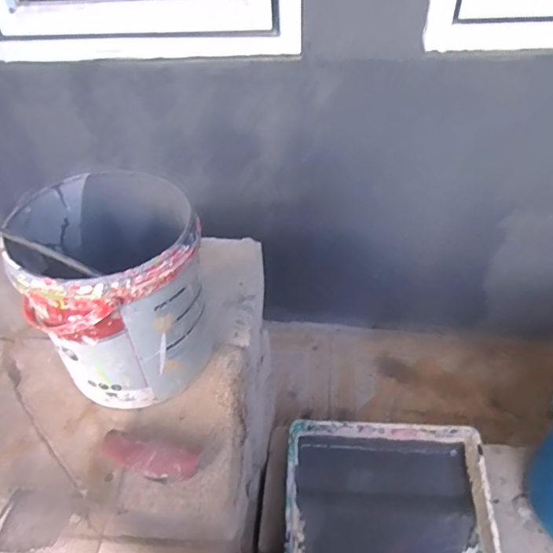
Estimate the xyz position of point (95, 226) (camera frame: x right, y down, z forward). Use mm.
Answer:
(-209, -58, 541)

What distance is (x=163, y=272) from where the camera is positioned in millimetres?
408

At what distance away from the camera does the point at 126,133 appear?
0.824 m

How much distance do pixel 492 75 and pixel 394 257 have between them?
0.351 meters

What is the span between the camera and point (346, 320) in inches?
42.51

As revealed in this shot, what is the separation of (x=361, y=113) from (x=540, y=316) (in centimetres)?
57.7

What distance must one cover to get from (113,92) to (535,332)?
3.091 ft

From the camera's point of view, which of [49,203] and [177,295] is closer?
[177,295]

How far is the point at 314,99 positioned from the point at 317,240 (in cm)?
27.4

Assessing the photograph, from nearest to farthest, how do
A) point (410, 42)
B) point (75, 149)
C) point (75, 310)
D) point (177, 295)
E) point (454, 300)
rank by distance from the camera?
point (75, 310)
point (177, 295)
point (410, 42)
point (75, 149)
point (454, 300)

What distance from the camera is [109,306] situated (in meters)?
0.389

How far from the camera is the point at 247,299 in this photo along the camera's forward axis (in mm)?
626

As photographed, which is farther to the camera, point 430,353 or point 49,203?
point 430,353

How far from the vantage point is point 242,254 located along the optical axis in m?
0.693

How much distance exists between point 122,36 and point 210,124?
0.586ft

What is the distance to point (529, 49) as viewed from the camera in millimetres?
663

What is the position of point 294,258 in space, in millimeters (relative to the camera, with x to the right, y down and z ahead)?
(37, -35, 956)

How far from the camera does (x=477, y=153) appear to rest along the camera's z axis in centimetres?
76.3

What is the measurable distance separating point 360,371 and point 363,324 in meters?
0.112

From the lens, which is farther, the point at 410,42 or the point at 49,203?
the point at 410,42

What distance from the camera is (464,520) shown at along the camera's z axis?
67.2 cm

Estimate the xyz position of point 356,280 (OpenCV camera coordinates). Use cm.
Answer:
(16.6, 0.9, 99.7)

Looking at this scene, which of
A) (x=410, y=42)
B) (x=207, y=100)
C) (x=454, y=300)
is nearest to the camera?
(x=410, y=42)
